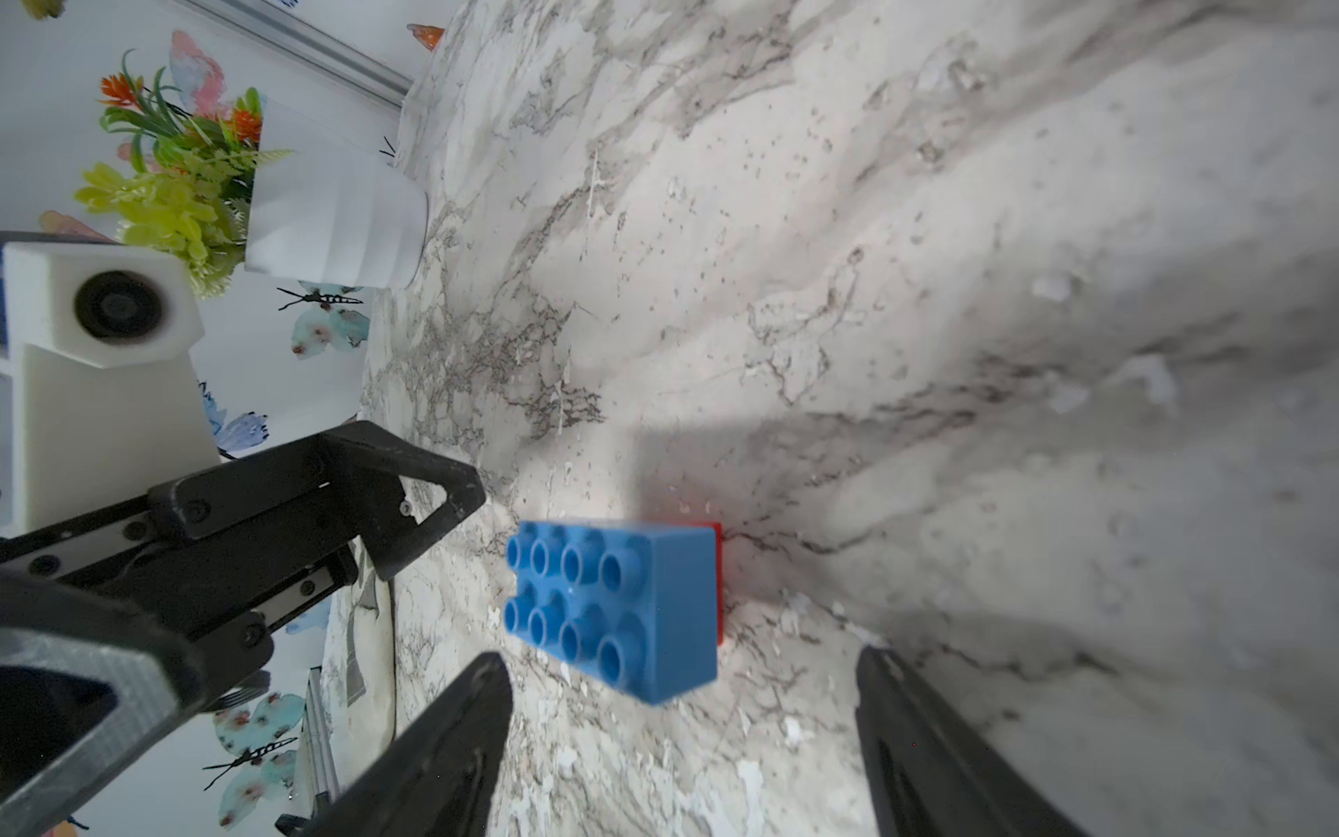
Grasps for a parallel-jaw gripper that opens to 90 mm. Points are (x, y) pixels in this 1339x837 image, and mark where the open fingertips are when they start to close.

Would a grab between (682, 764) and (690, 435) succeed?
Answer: Yes

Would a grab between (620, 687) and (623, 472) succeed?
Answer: Yes

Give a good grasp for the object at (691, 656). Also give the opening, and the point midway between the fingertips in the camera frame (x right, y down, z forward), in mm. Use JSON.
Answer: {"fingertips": [[620, 439], [686, 767]], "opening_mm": 89, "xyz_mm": [-7, 46, 140]}

